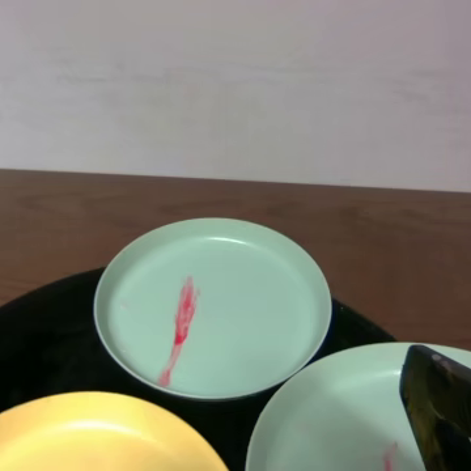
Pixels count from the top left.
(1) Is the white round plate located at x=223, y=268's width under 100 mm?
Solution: no
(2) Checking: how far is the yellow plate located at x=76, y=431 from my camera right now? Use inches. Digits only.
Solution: 10.5
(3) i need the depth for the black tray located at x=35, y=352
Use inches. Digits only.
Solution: 13.0
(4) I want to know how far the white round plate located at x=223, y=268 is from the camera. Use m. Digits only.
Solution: 0.381
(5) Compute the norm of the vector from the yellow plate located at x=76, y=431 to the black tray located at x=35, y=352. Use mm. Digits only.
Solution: 84
